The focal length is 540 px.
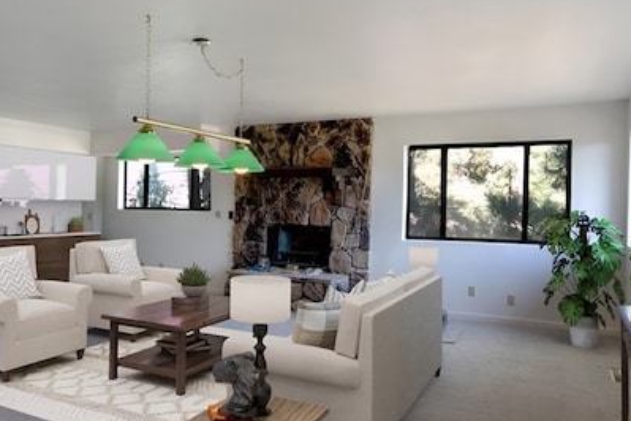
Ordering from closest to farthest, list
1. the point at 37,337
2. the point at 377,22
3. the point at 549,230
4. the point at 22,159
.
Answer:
the point at 377,22 → the point at 37,337 → the point at 549,230 → the point at 22,159

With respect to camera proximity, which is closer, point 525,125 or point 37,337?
point 37,337

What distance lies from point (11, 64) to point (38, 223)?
4.20 metres

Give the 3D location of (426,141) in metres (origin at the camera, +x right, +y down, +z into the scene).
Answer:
(1.40, -0.89, 6.99)

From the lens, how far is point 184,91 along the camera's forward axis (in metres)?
5.55

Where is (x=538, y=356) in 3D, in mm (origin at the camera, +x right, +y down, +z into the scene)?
(2026, 1333, 5167)

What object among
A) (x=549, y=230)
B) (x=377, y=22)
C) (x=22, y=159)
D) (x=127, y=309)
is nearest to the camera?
(x=377, y=22)

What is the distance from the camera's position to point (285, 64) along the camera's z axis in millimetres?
4479

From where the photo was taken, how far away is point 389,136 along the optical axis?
23.5ft

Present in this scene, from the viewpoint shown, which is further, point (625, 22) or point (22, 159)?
point (22, 159)

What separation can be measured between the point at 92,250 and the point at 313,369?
3.65m

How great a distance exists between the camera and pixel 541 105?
6351mm

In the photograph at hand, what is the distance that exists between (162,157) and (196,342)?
5.21 feet

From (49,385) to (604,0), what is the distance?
4.40 m

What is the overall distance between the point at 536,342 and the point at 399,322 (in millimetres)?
3115

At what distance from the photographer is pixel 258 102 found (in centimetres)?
617

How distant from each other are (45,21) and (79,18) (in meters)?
0.26

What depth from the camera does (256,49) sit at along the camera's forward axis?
4.05 metres

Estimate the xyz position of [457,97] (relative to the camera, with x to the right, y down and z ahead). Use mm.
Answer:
(1502, -1211, 5838)

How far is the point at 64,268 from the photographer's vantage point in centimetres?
795

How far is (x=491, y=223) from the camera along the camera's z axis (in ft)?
22.3

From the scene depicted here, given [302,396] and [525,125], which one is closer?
[302,396]

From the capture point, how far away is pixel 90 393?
12.2ft
